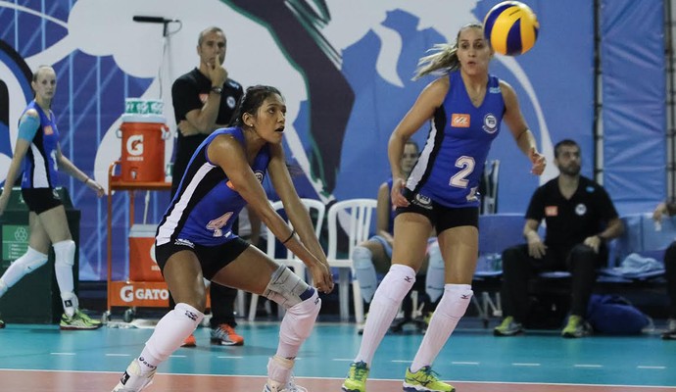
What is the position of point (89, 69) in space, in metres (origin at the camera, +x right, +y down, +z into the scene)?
(-2.28, -1.17, 21.48)

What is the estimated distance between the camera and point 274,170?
10477 mm

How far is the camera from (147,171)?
63.0 feet

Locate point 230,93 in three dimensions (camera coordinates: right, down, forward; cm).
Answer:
(-74, -71, 1614)

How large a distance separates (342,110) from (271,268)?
420 inches

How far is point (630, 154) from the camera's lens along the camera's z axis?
66.0 ft

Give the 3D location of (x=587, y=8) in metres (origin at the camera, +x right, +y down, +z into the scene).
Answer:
(2.18, -1.64, 20.41)

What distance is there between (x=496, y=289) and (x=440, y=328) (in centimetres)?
767

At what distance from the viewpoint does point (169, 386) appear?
1133 centimetres

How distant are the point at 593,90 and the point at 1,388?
1020 centimetres

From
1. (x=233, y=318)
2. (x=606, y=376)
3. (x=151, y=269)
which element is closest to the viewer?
(x=606, y=376)

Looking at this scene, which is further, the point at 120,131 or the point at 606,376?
the point at 120,131

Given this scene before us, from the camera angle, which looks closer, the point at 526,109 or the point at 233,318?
the point at 233,318

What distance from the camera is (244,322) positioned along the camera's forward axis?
2003 centimetres

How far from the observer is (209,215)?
10320 millimetres

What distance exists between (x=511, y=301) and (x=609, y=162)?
2.60 meters

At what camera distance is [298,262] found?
19.8m

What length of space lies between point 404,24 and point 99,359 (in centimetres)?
769

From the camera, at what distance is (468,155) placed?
37.2 ft

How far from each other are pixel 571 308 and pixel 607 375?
17.9 feet

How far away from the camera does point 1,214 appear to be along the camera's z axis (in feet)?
61.5

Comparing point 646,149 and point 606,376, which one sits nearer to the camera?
point 606,376

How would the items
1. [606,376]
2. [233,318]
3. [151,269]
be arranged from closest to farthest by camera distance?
[606,376], [233,318], [151,269]
